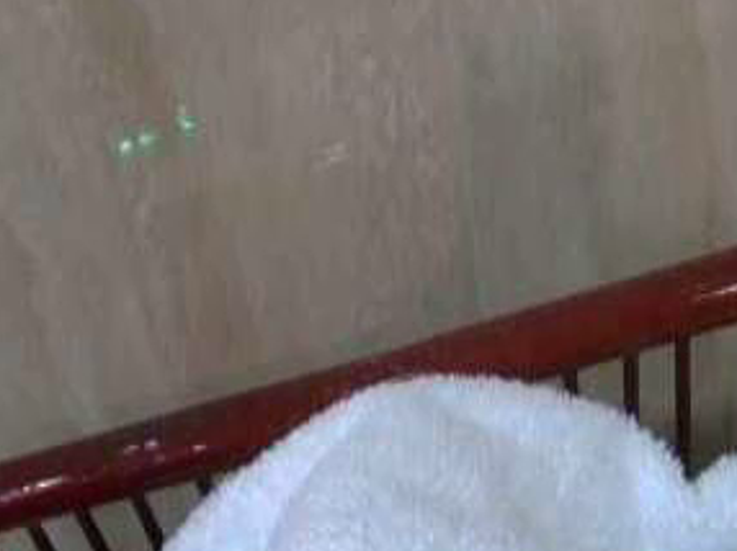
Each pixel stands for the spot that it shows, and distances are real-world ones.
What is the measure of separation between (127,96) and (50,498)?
9.6cm

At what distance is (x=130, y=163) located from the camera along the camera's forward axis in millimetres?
267

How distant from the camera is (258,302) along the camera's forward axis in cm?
28.9

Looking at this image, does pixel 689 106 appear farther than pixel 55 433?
No

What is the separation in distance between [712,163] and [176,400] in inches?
7.64

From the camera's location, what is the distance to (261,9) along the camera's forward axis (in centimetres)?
24.8

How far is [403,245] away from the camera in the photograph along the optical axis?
0.281 metres

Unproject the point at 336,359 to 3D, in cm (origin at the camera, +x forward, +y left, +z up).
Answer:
(29.9, 1.1, -2.3)

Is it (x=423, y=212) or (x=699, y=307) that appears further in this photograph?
(x=423, y=212)

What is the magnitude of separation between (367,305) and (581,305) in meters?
0.077

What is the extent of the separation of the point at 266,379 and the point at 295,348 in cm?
1.5

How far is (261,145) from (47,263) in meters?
0.079

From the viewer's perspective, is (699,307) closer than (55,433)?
Yes

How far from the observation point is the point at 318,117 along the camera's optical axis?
26.3cm

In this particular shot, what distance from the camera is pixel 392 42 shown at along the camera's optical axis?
254mm

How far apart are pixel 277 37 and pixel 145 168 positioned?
2.09 inches

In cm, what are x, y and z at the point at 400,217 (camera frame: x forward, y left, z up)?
(27.7, -1.1, 1.3)

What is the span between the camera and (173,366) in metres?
0.299

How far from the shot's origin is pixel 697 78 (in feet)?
0.852

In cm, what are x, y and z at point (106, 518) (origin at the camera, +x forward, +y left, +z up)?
(28.1, 8.8, -6.2)

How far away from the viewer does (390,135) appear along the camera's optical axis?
26.5cm
